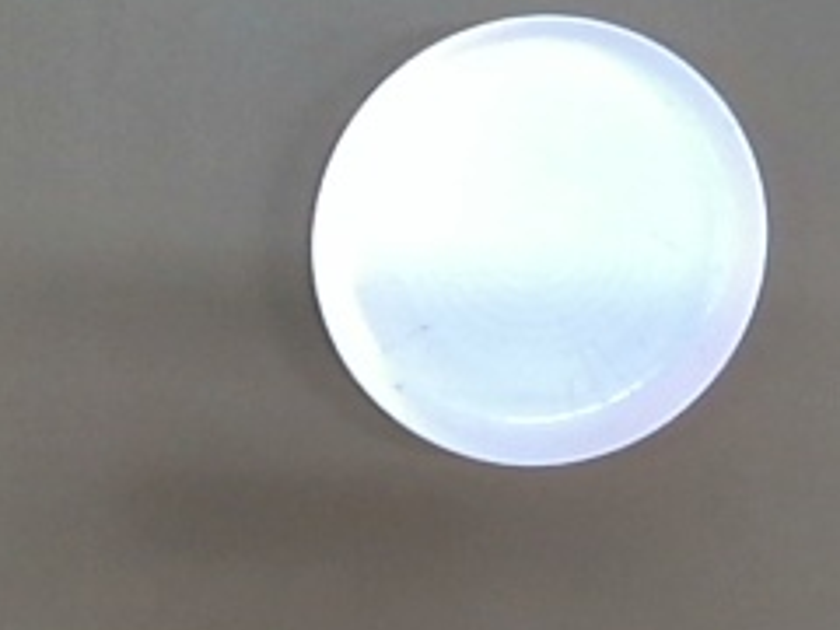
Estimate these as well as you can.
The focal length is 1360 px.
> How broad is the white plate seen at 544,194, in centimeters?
19
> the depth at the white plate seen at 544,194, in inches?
22
